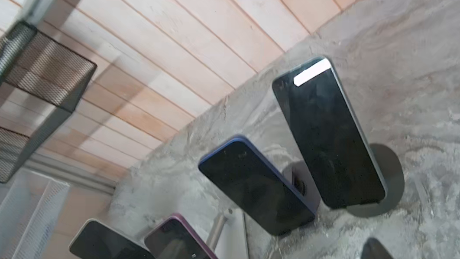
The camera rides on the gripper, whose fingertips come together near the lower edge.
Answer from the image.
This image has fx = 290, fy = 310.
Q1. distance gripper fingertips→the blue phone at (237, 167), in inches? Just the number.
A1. 9.2

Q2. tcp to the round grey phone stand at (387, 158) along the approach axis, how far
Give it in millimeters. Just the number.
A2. 213

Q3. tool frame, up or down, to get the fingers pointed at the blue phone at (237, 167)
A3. down

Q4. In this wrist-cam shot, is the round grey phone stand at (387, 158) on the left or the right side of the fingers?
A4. right

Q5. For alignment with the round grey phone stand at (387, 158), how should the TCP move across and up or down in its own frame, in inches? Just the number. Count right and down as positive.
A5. 5.5, 5.5

